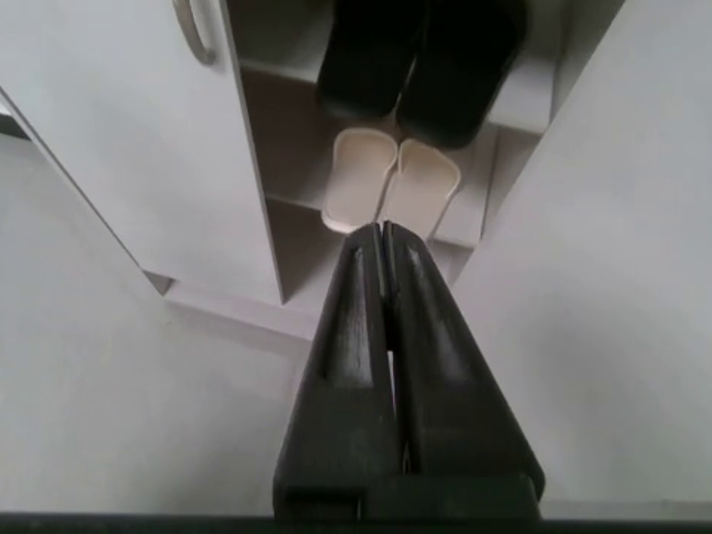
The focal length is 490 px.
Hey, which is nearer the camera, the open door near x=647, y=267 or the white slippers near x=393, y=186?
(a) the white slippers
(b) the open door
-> b
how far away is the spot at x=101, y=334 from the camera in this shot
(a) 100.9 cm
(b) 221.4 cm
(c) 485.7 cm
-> a
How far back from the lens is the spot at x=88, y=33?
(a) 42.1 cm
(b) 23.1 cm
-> a
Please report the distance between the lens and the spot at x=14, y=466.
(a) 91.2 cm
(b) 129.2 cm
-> a
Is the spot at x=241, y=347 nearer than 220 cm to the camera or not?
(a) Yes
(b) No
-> a
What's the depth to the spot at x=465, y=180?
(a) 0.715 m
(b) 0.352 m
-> a
